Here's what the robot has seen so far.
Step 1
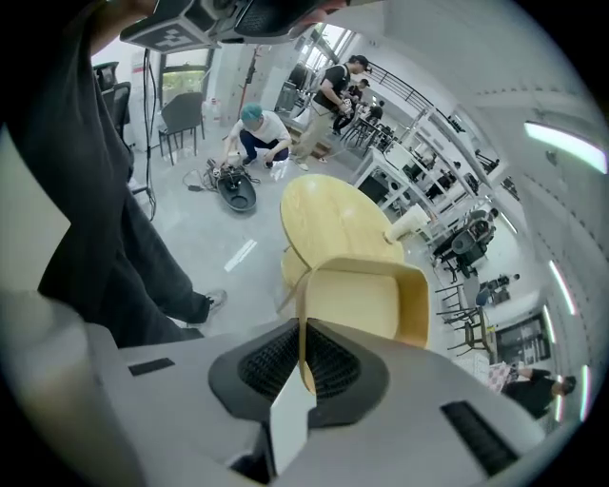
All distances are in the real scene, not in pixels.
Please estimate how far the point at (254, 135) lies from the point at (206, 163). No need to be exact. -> It's about 0.7m.
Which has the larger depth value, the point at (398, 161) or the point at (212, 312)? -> The point at (398, 161), I'd say.
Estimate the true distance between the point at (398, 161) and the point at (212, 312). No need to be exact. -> That's roughly 2.5m.
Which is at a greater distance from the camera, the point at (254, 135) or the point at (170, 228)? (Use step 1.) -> The point at (254, 135) is deeper.
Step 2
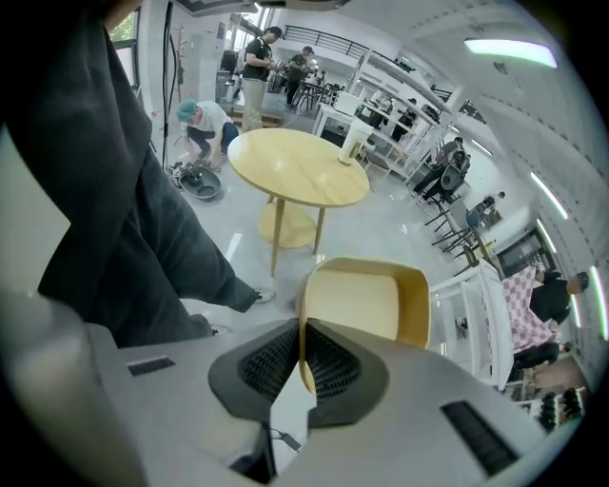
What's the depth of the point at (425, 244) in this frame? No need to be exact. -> I'd estimate 1.8m.
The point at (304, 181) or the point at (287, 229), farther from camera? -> It's the point at (287, 229).
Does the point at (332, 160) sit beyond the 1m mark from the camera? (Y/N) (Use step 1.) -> Y
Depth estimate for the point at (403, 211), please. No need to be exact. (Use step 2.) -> The depth is 2.0m.
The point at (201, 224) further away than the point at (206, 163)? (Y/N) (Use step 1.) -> N
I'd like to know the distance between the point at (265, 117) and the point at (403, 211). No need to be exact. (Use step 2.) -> It comes to 3.2m.
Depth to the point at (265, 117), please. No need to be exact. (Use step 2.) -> I'd estimate 2.3m.
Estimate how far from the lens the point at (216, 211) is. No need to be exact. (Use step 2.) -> Somewhere near 1.1m.
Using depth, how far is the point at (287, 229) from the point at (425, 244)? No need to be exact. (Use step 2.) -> They're about 2.1m apart.
